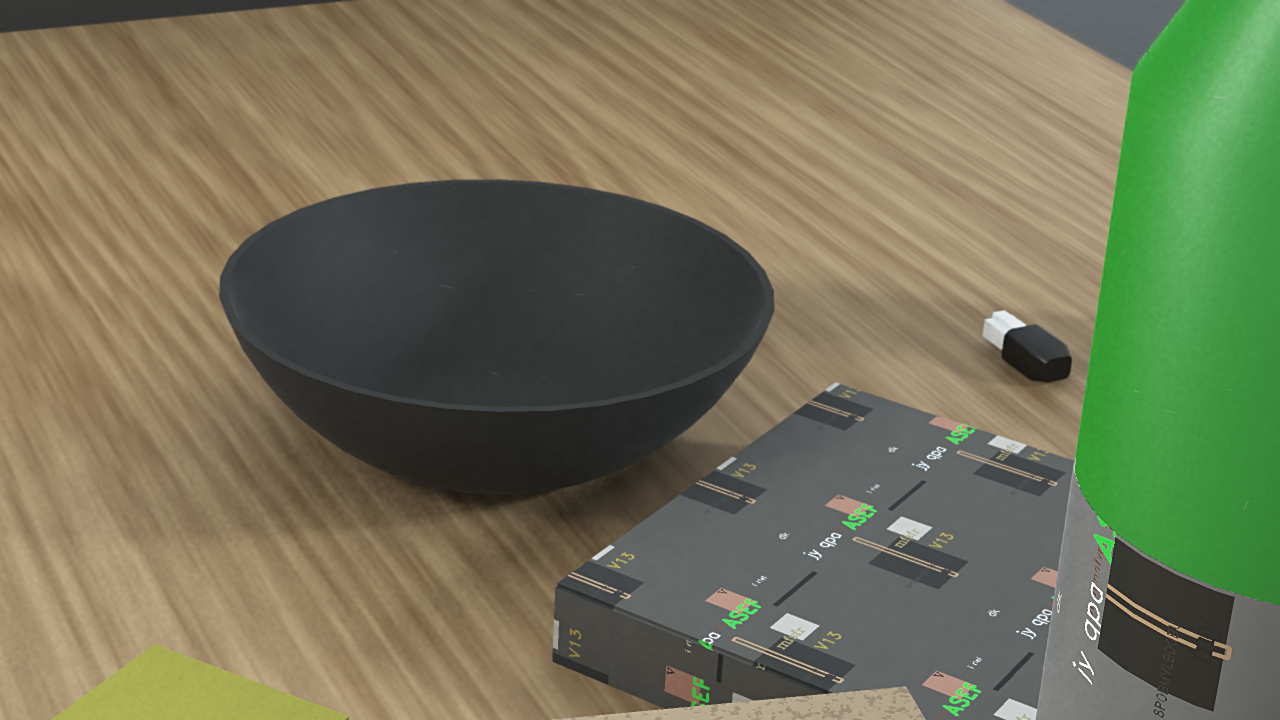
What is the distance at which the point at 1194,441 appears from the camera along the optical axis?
0.42 metres

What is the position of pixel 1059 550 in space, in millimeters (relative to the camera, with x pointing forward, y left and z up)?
(689, -120, -55)

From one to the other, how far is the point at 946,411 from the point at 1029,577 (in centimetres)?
15.1

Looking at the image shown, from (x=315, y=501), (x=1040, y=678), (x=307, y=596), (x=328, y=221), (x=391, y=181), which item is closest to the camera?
(x=1040, y=678)

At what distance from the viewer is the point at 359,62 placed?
43.51 inches

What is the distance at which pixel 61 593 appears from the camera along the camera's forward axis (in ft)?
2.26

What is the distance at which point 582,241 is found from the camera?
83.8 cm

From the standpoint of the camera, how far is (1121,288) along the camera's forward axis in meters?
0.43

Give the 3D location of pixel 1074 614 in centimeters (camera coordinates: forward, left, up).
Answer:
(45.7, -8.3, -4.8)

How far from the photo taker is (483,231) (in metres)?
0.84

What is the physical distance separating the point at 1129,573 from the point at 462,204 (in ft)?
1.44

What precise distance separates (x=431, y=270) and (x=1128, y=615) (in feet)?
1.42

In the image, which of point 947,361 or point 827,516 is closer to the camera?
point 827,516

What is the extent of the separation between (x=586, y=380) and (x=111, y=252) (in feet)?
0.67

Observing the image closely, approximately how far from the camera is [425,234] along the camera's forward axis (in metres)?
0.84

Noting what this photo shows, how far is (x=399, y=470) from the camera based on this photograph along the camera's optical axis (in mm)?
726

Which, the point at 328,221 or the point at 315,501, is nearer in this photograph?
the point at 315,501
